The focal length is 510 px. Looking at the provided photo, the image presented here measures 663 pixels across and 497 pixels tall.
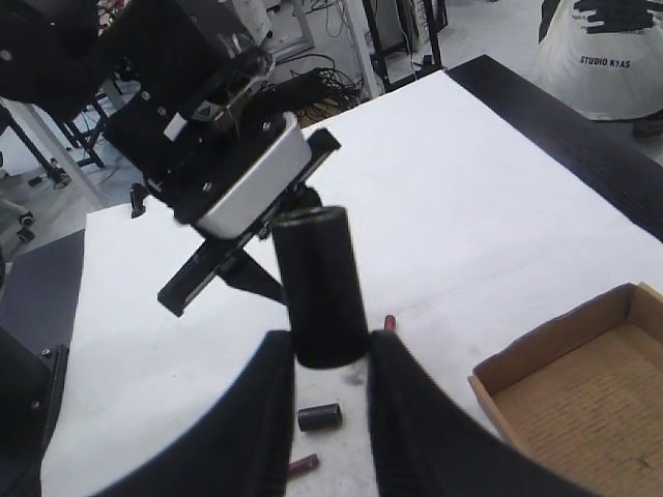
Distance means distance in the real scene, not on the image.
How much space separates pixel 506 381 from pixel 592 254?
158 millimetres

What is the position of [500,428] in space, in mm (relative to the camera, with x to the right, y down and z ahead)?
(116, 139, 350)

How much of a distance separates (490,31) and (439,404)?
2556 mm

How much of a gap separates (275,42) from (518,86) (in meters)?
2.673

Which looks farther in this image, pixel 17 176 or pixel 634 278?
pixel 17 176

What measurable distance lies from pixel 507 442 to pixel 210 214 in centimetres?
25.6

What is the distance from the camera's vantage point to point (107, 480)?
44.5 centimetres

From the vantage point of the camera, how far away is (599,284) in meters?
0.444

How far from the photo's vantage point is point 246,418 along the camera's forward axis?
0.079m

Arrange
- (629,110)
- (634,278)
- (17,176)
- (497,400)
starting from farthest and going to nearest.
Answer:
(17,176) > (629,110) > (634,278) > (497,400)

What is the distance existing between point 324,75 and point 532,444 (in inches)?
79.48

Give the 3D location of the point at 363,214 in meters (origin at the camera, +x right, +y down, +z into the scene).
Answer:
(0.037, -0.012, 0.604)

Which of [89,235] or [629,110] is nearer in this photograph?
[89,235]

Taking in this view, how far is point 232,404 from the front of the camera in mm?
83

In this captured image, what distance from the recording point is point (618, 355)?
0.392 meters

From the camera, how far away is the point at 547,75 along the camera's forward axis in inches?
58.40

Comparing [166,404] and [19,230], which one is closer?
[166,404]

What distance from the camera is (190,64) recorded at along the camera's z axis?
0.813ft

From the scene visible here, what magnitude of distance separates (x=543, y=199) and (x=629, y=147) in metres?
0.116

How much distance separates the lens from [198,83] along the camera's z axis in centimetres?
25.2

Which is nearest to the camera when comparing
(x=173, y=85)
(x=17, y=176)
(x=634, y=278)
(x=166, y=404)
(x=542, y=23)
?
(x=173, y=85)

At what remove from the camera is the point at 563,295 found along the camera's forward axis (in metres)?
0.445

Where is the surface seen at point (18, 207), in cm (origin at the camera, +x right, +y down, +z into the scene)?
(-140.6, -7.7, 230.0)
